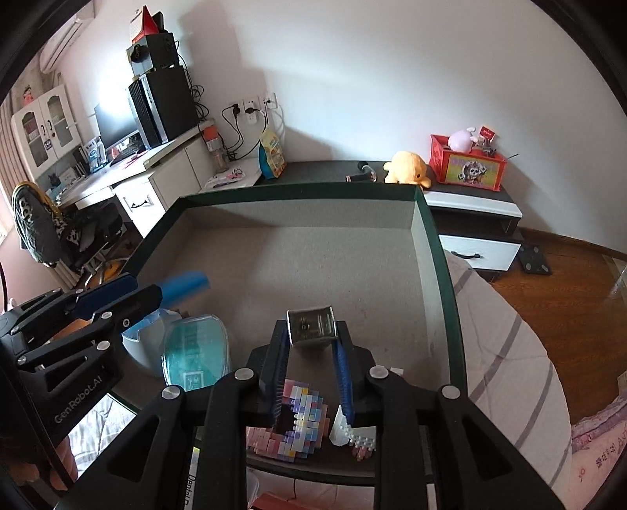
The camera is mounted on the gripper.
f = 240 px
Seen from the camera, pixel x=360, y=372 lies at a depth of 2.9 in.
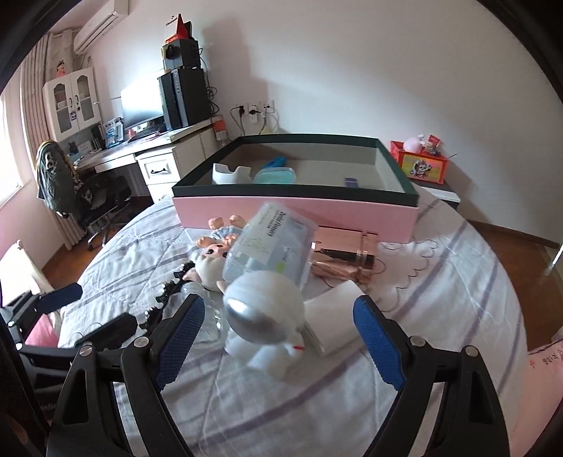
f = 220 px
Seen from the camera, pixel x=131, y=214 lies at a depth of 67.2 in.
